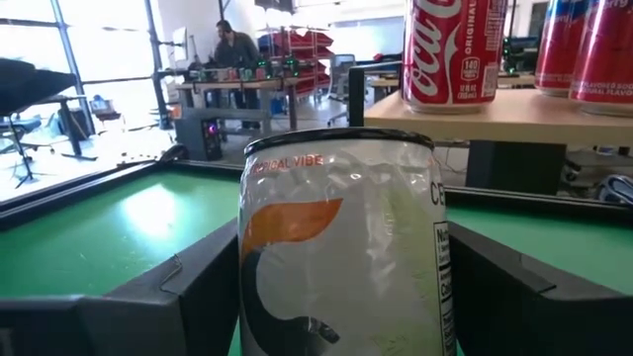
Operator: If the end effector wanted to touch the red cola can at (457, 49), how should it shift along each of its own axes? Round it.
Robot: Shift 8 cm right, 6 cm up and 12 cm forward.
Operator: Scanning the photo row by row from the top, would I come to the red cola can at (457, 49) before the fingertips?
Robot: Yes.
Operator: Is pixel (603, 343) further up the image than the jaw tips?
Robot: No.
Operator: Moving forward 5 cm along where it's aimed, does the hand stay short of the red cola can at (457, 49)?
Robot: Yes
